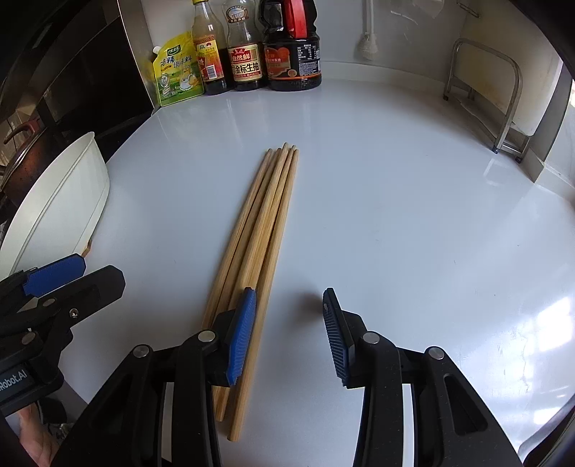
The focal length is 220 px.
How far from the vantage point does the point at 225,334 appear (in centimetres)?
8.2

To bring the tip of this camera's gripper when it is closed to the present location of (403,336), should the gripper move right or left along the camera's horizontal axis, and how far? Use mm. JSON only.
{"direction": "right", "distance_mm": 68}

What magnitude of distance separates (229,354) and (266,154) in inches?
7.43

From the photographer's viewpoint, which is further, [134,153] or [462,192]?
[134,153]

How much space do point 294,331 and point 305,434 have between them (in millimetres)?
64

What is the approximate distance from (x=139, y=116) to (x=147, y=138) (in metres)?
0.196

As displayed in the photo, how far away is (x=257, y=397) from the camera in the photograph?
0.336 ft

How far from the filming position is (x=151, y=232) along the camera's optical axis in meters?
0.174

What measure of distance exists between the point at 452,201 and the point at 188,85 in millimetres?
533

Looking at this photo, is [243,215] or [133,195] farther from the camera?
[133,195]

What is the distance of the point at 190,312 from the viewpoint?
0.133m

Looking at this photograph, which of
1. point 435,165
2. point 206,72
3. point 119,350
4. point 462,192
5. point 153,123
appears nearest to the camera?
point 119,350

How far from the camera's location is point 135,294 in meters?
0.142

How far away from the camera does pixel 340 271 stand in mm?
140

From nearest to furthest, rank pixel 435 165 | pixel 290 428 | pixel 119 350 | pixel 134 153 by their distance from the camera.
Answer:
1. pixel 290 428
2. pixel 119 350
3. pixel 435 165
4. pixel 134 153

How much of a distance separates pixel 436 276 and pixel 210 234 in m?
0.172

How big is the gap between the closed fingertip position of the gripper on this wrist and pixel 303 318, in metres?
0.011

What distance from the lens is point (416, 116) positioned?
0.838 feet

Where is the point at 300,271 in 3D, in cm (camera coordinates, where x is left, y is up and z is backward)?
(-0.8, -1.7, -14.3)

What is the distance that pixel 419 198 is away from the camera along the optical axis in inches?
6.58

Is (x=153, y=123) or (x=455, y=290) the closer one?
(x=455, y=290)

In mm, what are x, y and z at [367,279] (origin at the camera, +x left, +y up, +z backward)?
(-51, -22, -135)

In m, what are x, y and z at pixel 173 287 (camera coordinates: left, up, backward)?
(0.084, -0.031, -0.143)

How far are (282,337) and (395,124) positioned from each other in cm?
28.5

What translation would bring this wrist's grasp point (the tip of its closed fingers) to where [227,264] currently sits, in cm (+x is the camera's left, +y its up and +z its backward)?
(4.2, 2.4, -1.4)

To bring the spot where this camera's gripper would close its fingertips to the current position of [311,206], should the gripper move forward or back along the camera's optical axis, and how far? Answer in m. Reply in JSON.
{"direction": "forward", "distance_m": 0.041}

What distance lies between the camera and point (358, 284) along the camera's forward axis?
134 millimetres
